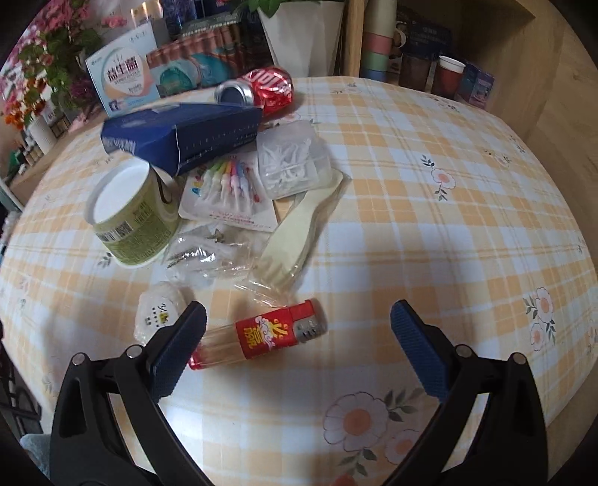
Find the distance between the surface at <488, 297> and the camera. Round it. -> I'd estimate 0.13 m.
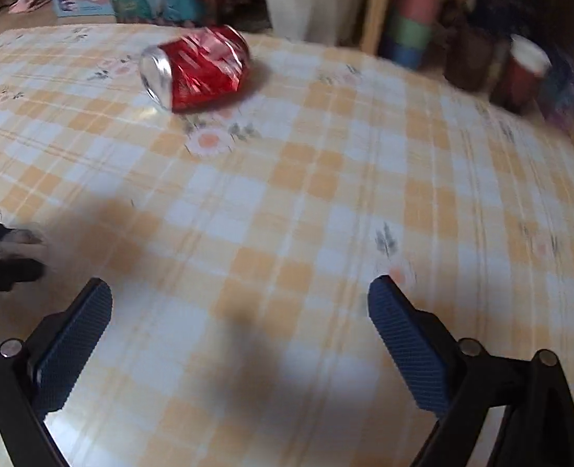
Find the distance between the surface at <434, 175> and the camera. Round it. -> I'd estimate 0.26 m.
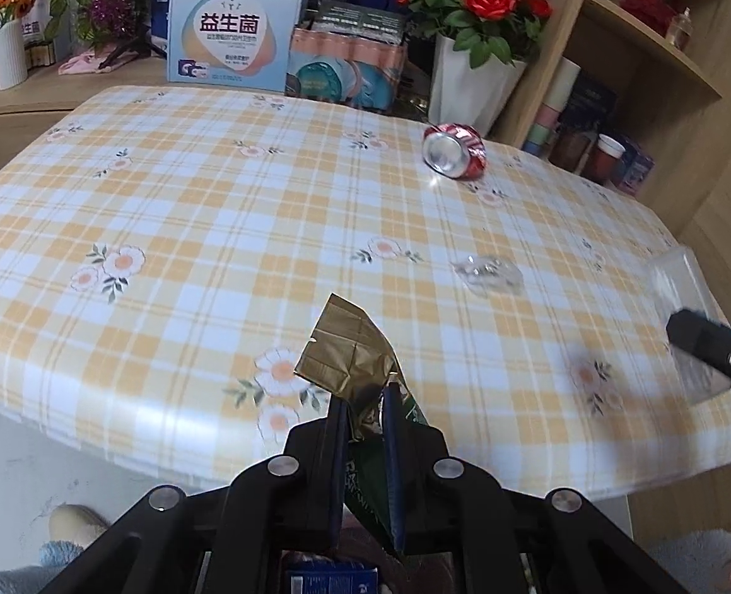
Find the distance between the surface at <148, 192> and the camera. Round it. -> I'd estimate 0.35 m.
